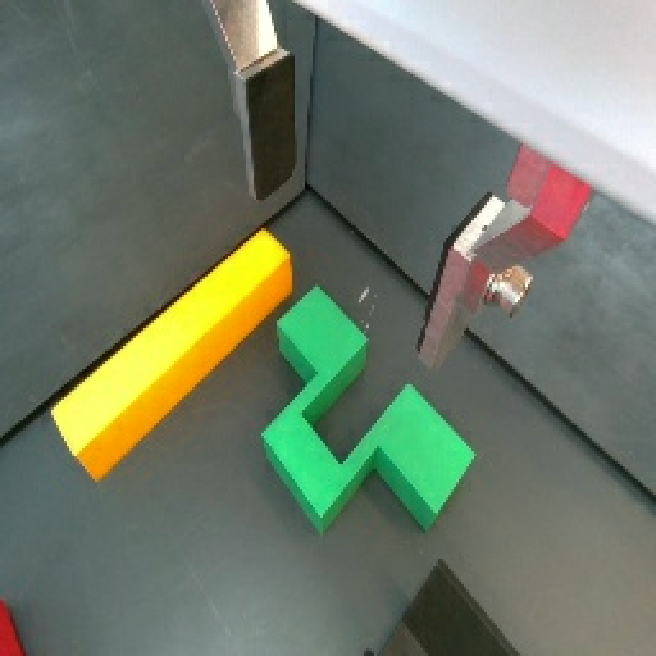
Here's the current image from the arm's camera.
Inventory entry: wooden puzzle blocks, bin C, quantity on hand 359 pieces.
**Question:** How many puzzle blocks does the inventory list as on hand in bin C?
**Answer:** The inventory lists 359 pieces on hand in bin C.

**Question:** Figure out whether the green notched block at pixel (324, 470) or the spot at (313, 249) is nearer the camera. Reply in plain English.
**Answer:** The green notched block at pixel (324, 470) is nearer the lens.

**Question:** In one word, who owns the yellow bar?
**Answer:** Unknown

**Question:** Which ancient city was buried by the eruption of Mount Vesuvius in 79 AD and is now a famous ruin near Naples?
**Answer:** Pompeii

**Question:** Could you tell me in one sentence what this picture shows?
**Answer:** It shows a yellow bar and an angular green block lying on a dark grey surface between dark walls, with parts of a gripper reaching in from above.

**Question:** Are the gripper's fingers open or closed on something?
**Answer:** Open, holding nothing

**Question:** What distance is the spot at (582, 611) from the camera at? Reply in plain English.
**Answer:** The camera is 258mm from the spot at (582, 611).

**Question:** How far do you reckon the spot at (313, 531) is from the green notched block at pixel (324, 470)? Reply in plain English.
**Answer:** Straight line: 38mm.

**Question:** So how far is the spot at (98, 319) from the spot at (155, 436)? Reply in plain English.
**Answer:** 92mm

